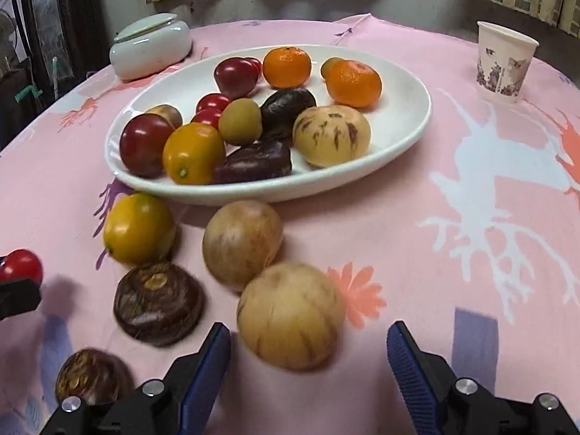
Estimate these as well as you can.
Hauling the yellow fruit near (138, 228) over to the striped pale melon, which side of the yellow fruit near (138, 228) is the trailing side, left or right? Left
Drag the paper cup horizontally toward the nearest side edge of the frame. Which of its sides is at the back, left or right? Left
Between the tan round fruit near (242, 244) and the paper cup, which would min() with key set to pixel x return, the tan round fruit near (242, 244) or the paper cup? The tan round fruit
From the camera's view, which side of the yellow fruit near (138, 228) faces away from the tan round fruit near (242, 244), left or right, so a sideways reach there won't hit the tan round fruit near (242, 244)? Left
